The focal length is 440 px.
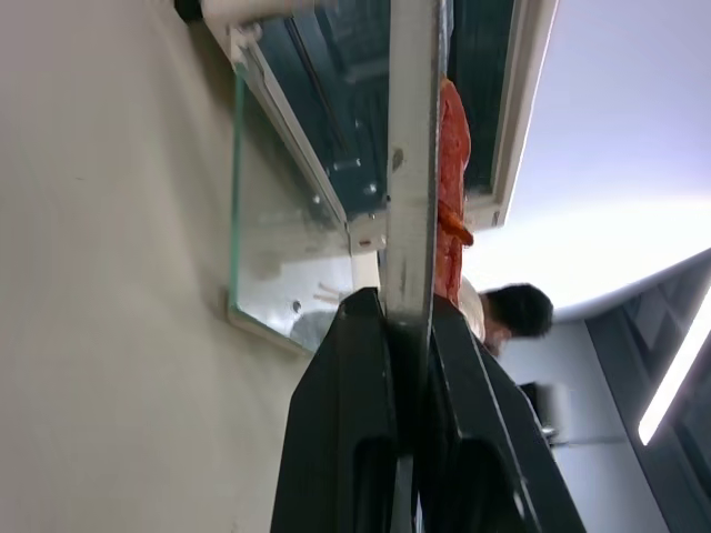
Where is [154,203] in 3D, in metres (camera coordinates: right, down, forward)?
(-0.075, -0.024, 0.162)

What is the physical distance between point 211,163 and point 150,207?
53 millimetres

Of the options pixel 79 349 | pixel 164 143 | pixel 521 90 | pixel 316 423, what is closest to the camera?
pixel 316 423

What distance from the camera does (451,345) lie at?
0.235ft

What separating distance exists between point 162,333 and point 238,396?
0.186 feet

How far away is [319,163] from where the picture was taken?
35.2 cm

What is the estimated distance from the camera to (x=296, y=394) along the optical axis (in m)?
0.067

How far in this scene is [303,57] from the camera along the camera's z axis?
273mm

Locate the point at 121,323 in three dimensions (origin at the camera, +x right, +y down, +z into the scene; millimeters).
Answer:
(-73, 18, 136)

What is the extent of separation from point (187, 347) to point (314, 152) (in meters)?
0.218

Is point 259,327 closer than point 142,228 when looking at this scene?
No

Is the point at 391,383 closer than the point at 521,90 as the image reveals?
Yes

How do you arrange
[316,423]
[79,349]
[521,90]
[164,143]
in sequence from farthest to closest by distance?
[521,90]
[164,143]
[79,349]
[316,423]

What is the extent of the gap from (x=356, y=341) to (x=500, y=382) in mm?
23

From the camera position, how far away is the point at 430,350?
7.2 centimetres

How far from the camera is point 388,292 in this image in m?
0.071

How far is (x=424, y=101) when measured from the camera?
0.217 ft

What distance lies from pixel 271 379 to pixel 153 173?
12.0 centimetres

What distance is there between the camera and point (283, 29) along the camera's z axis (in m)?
0.248

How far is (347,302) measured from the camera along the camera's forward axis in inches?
3.23

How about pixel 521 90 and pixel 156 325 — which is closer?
pixel 156 325

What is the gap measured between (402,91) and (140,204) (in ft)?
0.397

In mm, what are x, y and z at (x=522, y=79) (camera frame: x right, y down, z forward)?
(119, -135, 309)
